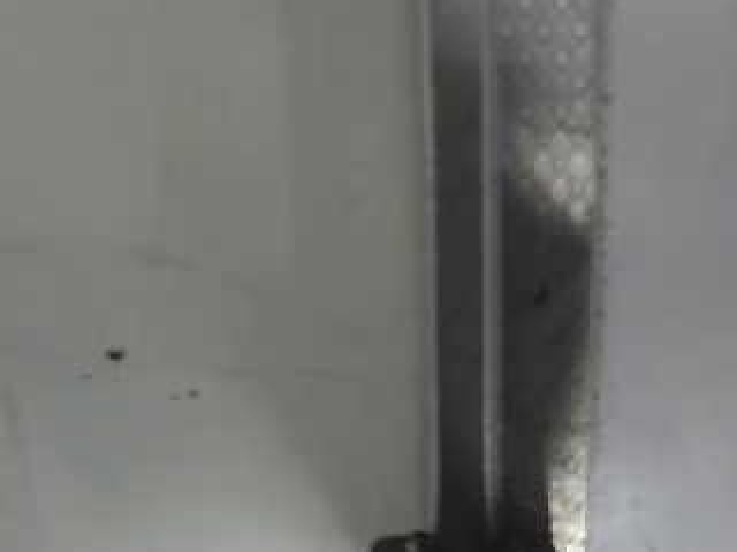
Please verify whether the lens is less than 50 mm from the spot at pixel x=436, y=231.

nope

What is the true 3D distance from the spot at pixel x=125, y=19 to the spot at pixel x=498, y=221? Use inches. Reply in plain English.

Measured in 3D, the distance from the spot at pixel x=125, y=19 to the spot at pixel x=498, y=221 is 1.6 in.

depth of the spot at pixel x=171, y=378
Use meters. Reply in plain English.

Seen from the camera, the spot at pixel x=171, y=378 lies at a depth of 0.122 m.

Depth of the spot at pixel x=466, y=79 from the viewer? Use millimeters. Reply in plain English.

The spot at pixel x=466, y=79 appears at a camera distance of 113 mm.

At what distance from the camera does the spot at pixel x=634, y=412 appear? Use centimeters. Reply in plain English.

Relative to the camera, the spot at pixel x=634, y=412 sits at a depth of 12.1 cm.

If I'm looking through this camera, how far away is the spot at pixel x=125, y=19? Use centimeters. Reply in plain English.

The depth of the spot at pixel x=125, y=19 is 11.3 cm.

